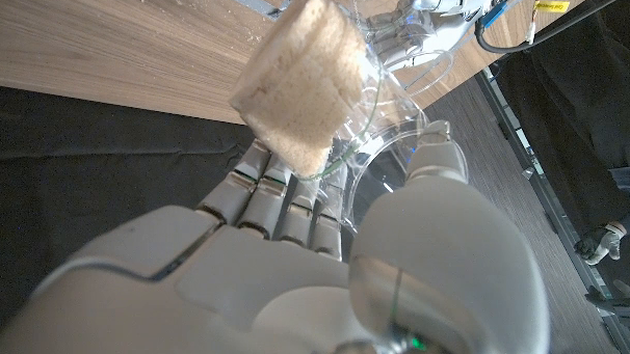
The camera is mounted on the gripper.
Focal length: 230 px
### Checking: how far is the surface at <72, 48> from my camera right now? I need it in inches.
13.0 inches

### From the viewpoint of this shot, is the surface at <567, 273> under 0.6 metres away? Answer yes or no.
No

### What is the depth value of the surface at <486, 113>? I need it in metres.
1.496 metres

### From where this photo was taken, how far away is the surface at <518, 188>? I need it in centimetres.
143.0 centimetres

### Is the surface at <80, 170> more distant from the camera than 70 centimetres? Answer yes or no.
No

